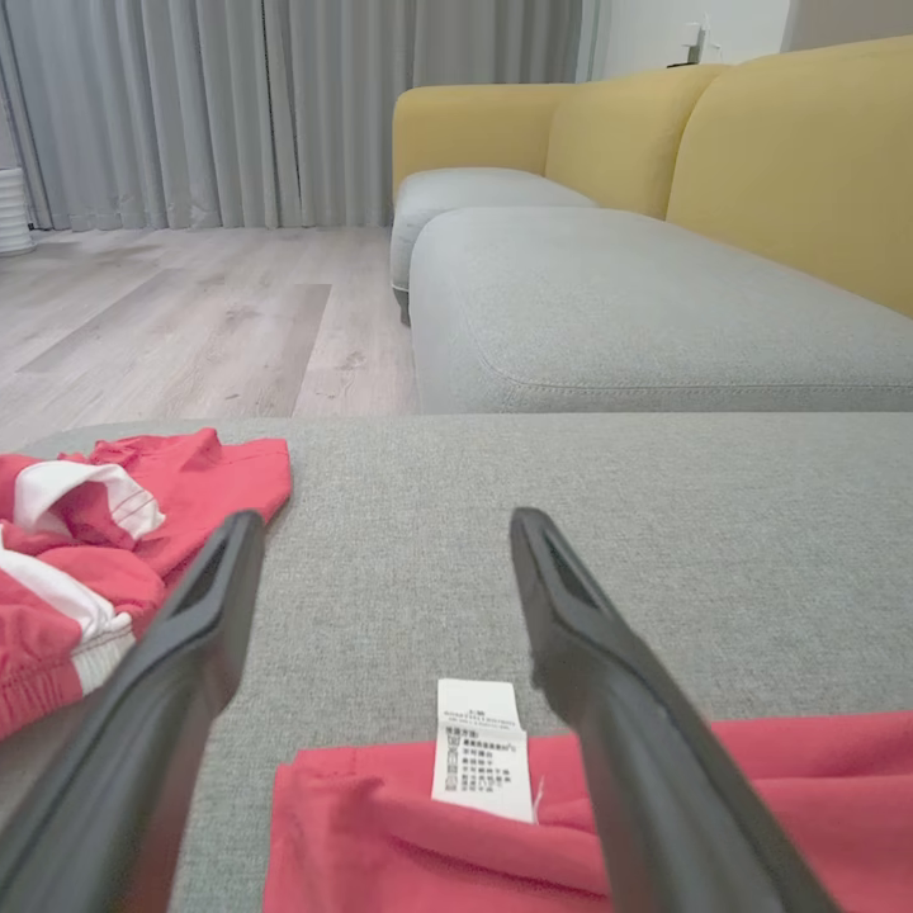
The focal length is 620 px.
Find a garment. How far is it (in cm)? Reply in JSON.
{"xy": [845, 812], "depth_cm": 15.1}
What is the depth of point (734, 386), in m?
0.571
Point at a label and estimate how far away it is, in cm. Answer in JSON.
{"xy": [485, 750], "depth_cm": 17.8}
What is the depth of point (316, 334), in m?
1.782
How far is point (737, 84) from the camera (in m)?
1.195
